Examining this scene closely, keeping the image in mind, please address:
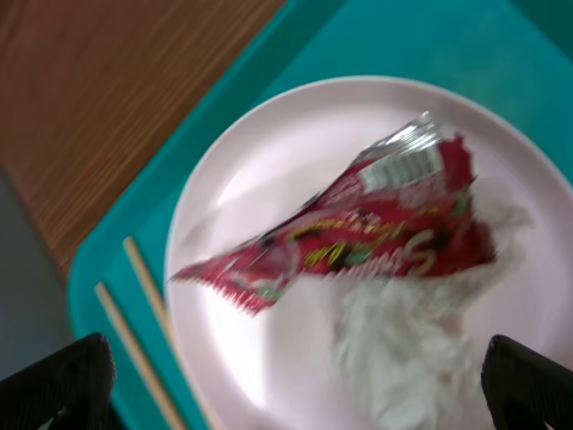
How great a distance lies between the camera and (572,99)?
0.465 feet

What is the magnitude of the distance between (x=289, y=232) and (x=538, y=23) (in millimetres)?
125

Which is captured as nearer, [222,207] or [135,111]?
[222,207]

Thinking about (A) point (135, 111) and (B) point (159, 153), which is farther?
(A) point (135, 111)

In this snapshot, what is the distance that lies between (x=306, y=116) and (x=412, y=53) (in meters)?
0.053

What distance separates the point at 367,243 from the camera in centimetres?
14.5

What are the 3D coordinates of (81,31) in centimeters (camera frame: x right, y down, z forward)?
(-13.4, -12.0, 25.5)

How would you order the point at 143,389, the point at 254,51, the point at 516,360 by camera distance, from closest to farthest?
the point at 516,360
the point at 254,51
the point at 143,389

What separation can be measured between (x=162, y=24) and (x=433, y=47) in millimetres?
155

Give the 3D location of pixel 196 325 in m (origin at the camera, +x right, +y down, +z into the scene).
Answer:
(-0.047, 0.057, 0.203)

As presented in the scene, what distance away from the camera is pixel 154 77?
231 mm

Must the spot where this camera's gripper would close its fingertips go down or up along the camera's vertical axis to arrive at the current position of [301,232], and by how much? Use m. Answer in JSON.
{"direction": "up", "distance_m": 0.027}

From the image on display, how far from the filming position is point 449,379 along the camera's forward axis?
0.531 ft

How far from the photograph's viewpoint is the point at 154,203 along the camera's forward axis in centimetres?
22.6

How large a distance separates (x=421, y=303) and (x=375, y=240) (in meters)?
0.041

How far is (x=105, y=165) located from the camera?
253mm

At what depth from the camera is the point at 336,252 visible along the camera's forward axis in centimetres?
15.1

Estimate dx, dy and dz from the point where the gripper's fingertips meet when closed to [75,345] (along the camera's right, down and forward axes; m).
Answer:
(-0.048, -0.006, -0.010)

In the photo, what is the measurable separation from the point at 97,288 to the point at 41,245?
7.0 centimetres

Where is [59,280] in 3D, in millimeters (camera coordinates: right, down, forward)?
(-159, 46, 275)

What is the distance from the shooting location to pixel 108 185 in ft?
0.830

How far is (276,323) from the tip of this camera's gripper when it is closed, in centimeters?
10.5

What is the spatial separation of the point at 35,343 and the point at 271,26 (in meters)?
0.230

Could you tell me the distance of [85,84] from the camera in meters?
0.256

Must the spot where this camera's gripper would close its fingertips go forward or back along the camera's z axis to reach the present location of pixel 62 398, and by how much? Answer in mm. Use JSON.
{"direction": "back", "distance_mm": 18}

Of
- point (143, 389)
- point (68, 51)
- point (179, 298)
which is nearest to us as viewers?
point (179, 298)
